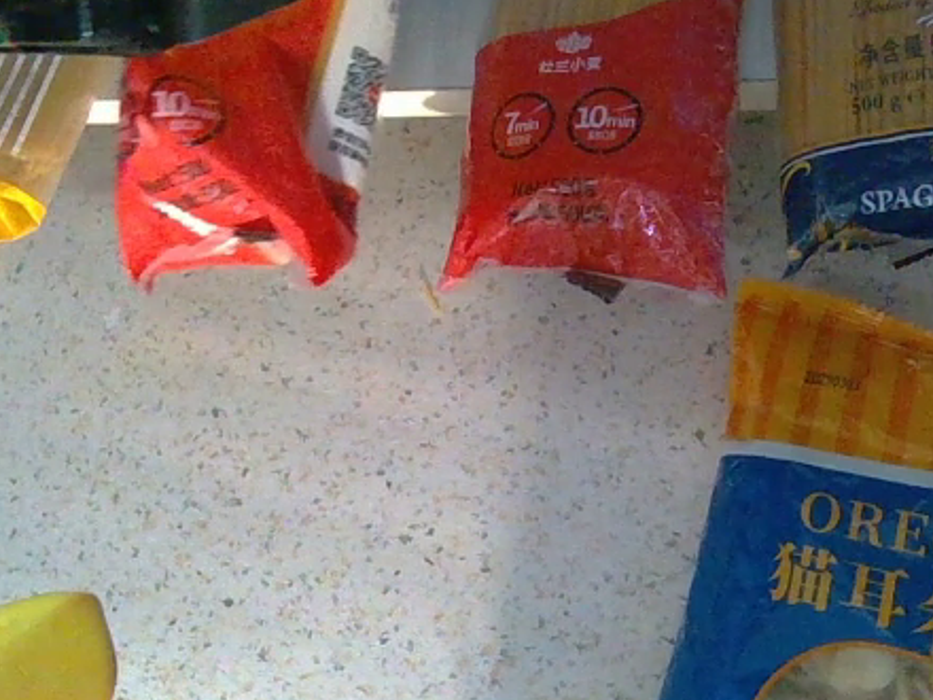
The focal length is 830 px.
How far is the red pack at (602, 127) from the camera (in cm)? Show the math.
Physical span ~ 7.4 cm
Edges: (471, 119), (725, 135)
Apparent span = sqrt((725 - 471)**2 + (135 - 119)**2) = 255 px
Distance from the camera = focal length * physical span / apparent span = 830 * 7.4 / 255 = 24.1 cm
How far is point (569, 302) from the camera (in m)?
0.316
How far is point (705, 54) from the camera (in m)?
0.234
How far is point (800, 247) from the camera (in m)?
0.219
